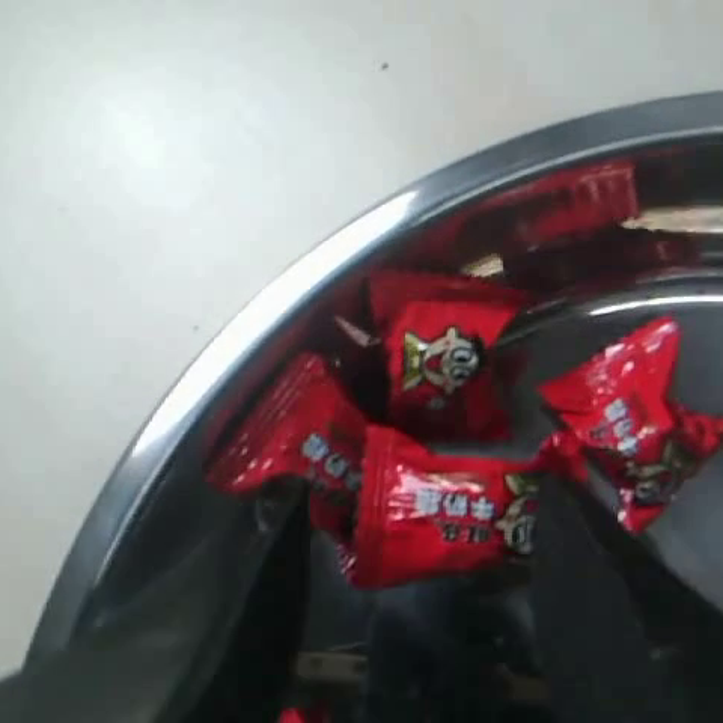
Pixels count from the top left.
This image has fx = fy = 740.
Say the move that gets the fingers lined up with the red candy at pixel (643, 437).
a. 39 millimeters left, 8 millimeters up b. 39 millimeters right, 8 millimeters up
b. 39 millimeters right, 8 millimeters up
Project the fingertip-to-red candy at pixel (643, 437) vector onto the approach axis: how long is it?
15 millimeters
